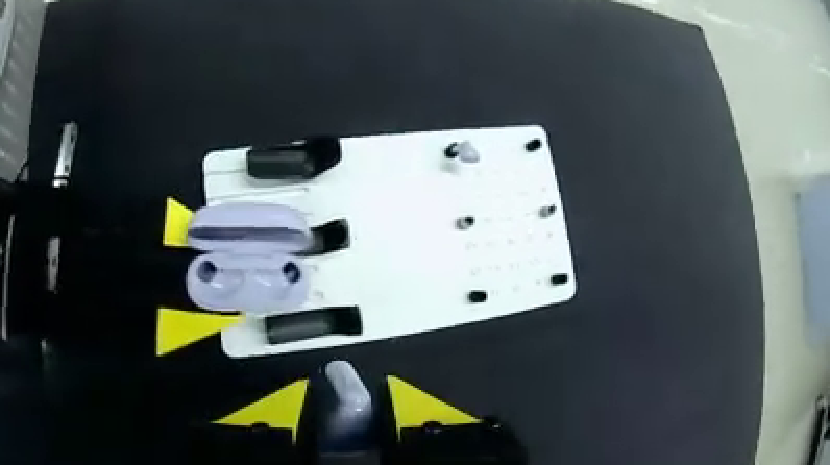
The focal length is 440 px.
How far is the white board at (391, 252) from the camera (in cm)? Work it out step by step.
Actual size ≈ 15.7 cm
Edge pixels: (378, 136), (401, 335)
Apparent size = sqrt((401 - 378)^2 + (335 - 136)^2) = 200 px
Distance from the camera = focal length * actual size / apparent size = 440 * 15.7 / 200 = 34.5 cm
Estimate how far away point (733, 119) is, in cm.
45.6
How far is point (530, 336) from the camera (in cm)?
35.0
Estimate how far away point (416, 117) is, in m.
0.364
